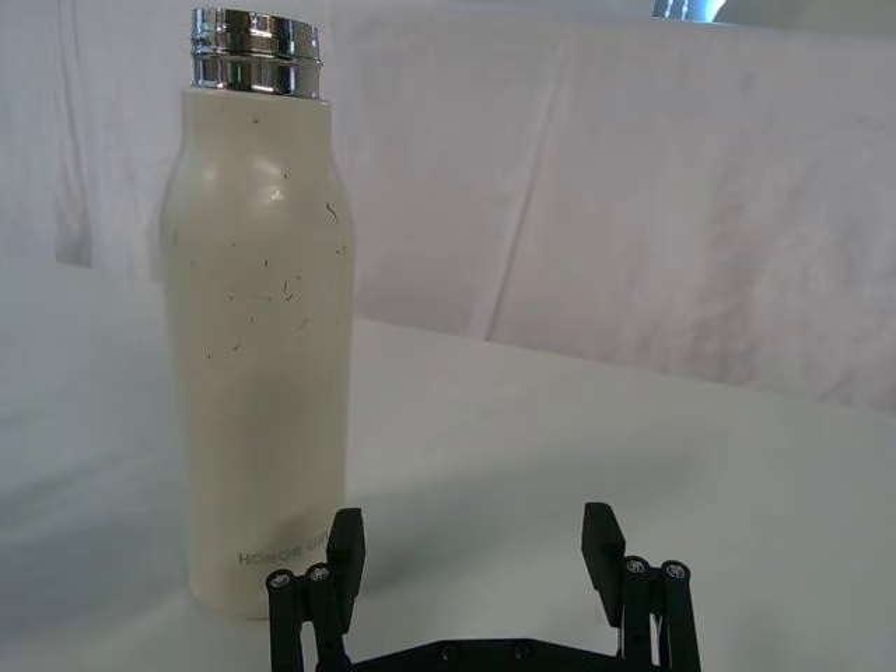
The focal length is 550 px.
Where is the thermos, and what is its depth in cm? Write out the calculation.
Pixel: (259, 338)
Endpoints: (168, 313), (352, 313)
Size in pixels = 352 − 168 = 184 px
Actual size ≈ 6.1 cm
Depth = focal length × actual size / size in pixels = 550 × 6.1 / 184 = 18.2 cm
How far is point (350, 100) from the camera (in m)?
0.56
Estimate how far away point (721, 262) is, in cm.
53.1
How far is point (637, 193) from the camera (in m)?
0.52
